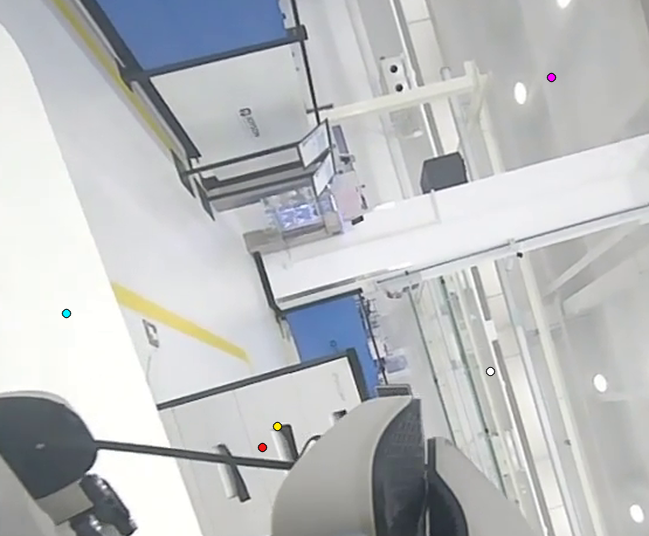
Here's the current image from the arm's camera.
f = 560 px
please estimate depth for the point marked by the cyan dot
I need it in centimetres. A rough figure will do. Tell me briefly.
Roughly 53 cm.
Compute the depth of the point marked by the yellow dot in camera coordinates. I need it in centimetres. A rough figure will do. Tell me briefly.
About 117 cm from the camera.
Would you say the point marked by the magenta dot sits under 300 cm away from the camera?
Nope.
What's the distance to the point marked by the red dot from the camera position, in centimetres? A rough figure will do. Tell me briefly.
Close to 116 cm.
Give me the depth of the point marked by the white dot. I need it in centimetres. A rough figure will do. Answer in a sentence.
Its depth is about 509 cm.
